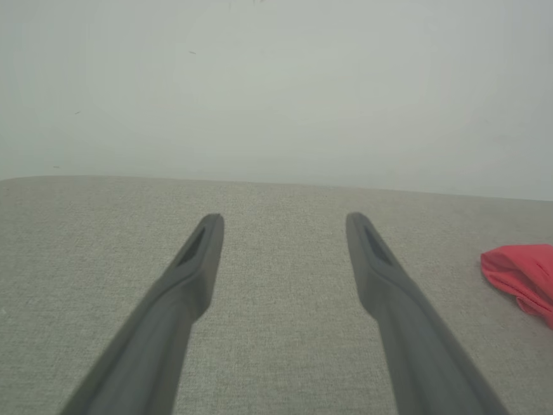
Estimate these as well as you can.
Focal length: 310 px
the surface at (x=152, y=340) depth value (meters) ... 0.07
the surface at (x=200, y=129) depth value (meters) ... 0.59
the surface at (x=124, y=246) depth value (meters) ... 0.31
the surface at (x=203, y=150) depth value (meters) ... 0.61
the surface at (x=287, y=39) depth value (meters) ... 0.52
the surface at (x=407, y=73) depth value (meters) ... 0.56
